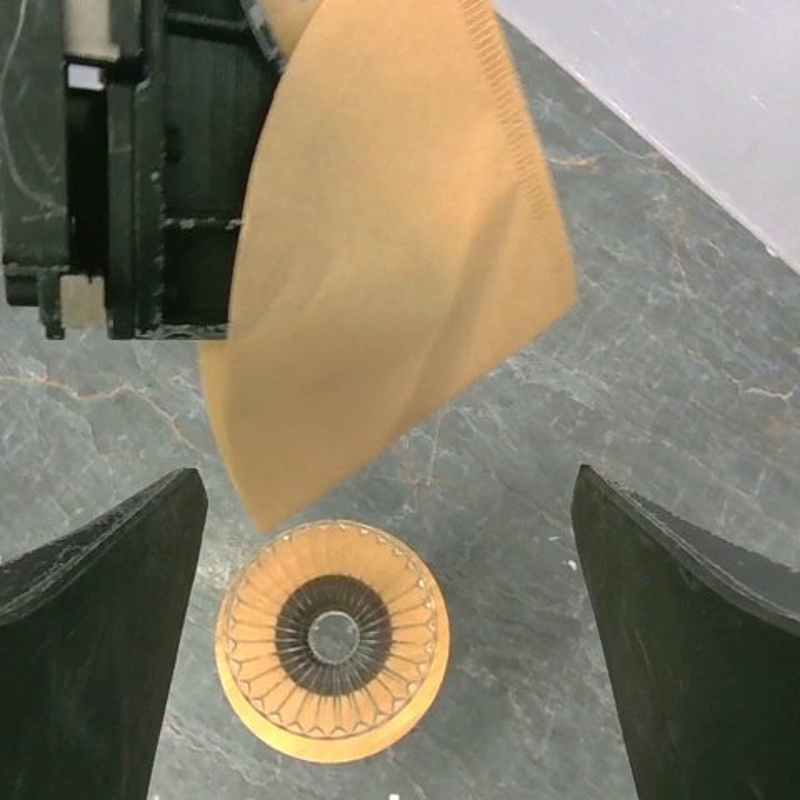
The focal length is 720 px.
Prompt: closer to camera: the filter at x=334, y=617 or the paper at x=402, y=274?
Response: The paper

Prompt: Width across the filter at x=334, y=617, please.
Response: 11.7 cm

